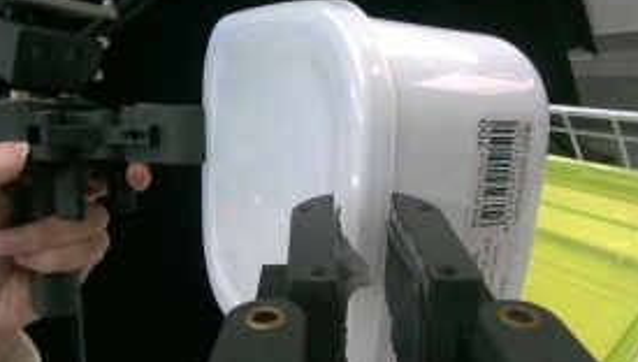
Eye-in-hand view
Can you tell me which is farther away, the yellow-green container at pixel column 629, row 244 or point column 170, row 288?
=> Point column 170, row 288
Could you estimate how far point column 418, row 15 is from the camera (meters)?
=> 1.475 m
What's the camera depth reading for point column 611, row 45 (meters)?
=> 1.854 m
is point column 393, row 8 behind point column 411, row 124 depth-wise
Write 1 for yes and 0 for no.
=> 1
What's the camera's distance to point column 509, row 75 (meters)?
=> 0.148 m
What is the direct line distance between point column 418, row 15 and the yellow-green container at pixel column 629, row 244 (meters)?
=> 1.384 m
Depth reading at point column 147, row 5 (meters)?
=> 1.088 m
